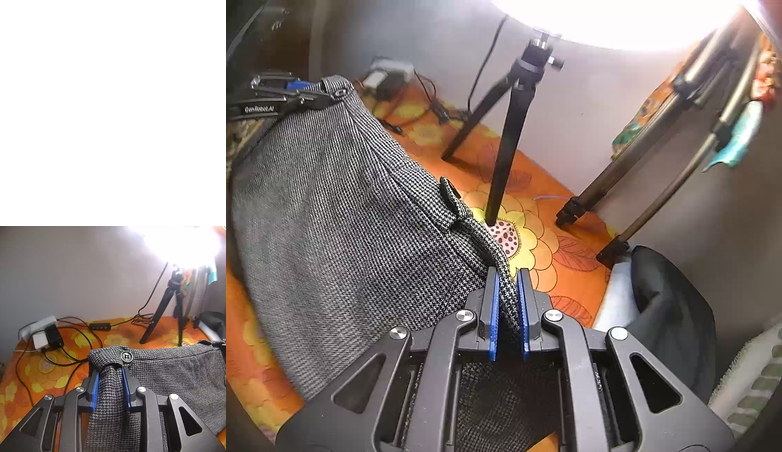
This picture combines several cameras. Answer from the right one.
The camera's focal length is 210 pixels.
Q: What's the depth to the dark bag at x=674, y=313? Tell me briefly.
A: Depth: 6.9 inches.
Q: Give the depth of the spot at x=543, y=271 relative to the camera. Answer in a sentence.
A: It's about 9.8 inches away.
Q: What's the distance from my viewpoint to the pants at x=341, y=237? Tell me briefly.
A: Maybe 5.1 inches.
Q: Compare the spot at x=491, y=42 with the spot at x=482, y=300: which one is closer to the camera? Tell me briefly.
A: the spot at x=482, y=300
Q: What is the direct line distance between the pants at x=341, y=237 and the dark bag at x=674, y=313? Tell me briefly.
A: roughly 13.4 inches
